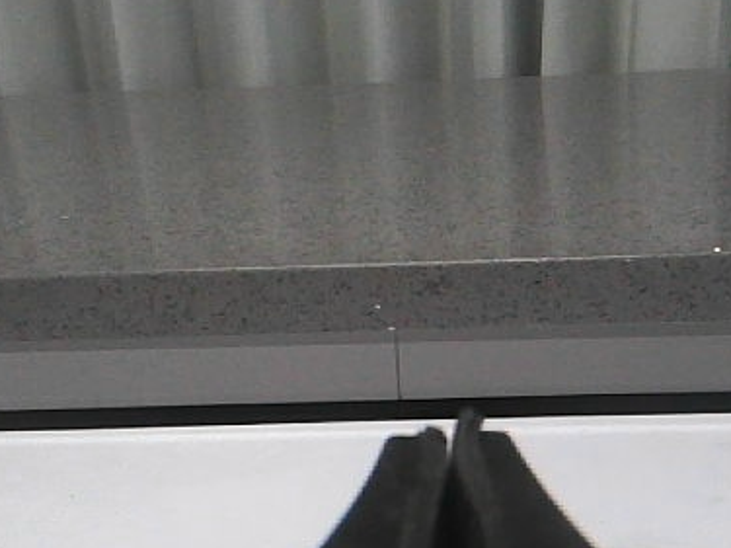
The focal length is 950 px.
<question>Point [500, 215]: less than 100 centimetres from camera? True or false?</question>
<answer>True.</answer>
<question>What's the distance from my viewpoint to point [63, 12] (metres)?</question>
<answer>The camera is 1.196 metres from point [63, 12].</answer>
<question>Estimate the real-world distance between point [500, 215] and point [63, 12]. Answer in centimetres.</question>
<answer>Somewhere around 80.6 centimetres.</answer>
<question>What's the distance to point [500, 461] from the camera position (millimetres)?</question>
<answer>It's roughly 110 millimetres from the lens.</answer>
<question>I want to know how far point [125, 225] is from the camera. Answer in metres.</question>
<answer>I'd say 0.629 metres.</answer>
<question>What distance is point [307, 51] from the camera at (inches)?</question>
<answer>Point [307, 51] sits about 45.8 inches away.</answer>
